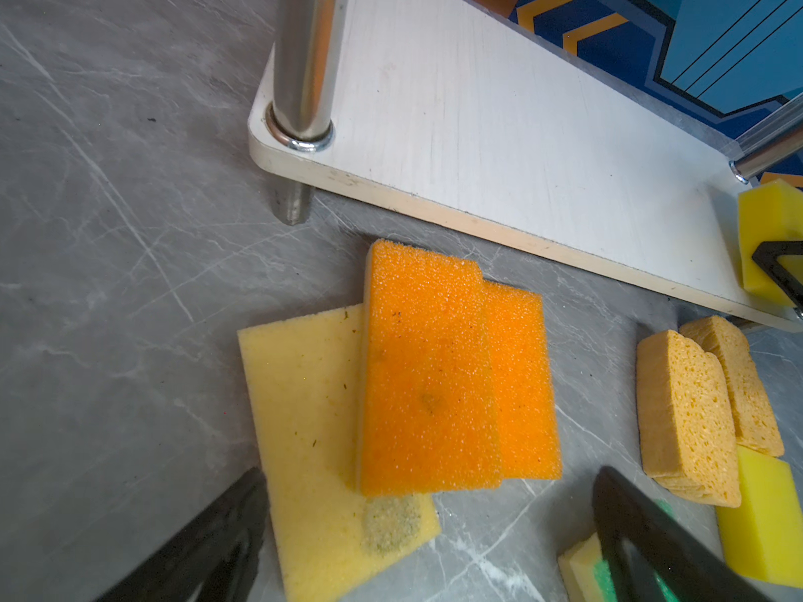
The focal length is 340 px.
Would a depth camera at this viewpoint give the pale yellow sponge seen at x=767, y=546 a greater depth reading than the orange-topped rectangular foam sponge seen at x=429, y=415?
A) no
B) yes
Answer:
B) yes
To drag the pale yellow sponge seen at x=767, y=546 away from the centre of the photo, which way should it be pulled, right or left?
A) left
B) right
Answer:
B) right
To drag the orange-topped rectangular foam sponge seen at x=429, y=415 away from the pale yellow sponge seen at x=767, y=546, should I pull it rightward in the picture?
A) yes
B) no
Answer:
B) no
